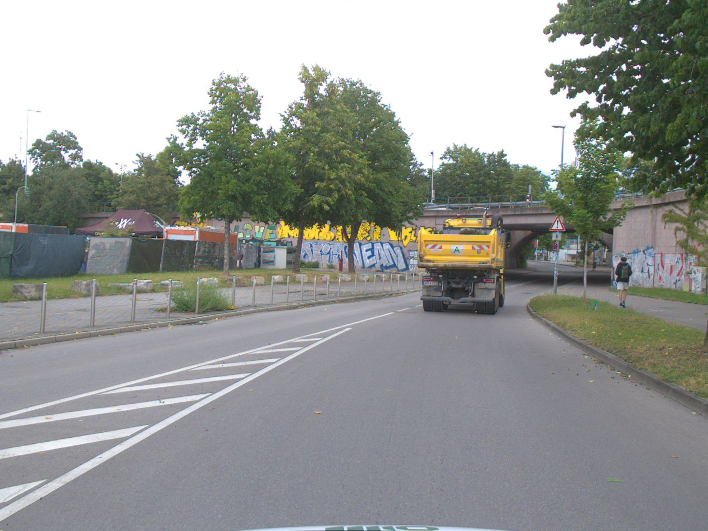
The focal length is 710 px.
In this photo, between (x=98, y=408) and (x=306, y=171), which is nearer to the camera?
(x=98, y=408)

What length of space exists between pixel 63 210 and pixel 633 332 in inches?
2697

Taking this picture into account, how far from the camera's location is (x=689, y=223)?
40.4 meters

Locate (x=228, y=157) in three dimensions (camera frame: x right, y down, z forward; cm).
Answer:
(-624, -512, 3534)

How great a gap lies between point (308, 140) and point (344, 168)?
2.78 metres

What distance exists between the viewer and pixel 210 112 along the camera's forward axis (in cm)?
3652

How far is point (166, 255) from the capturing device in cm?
3953

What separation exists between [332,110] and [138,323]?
102 ft

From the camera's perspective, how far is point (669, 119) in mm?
10644

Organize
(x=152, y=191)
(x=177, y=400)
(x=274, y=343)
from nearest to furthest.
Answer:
1. (x=177, y=400)
2. (x=274, y=343)
3. (x=152, y=191)

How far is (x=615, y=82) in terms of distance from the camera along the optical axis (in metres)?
11.7

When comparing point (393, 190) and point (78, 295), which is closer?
point (78, 295)

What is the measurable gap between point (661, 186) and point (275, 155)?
23.3 metres

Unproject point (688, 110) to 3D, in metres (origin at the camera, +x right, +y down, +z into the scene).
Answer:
(4.54, -2.00, 9.76)

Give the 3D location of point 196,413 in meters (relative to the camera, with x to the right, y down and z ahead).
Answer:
(-1.56, 1.40, 7.07)

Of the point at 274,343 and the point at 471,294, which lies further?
the point at 471,294

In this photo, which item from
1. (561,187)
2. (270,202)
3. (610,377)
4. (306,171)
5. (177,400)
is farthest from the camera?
(306,171)

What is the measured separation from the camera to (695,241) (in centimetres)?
4000

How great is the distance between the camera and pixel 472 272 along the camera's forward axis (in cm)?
2338

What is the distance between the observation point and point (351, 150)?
147 feet

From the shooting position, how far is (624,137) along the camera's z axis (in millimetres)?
11885

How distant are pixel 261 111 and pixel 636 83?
2659 cm

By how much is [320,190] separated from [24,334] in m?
29.6
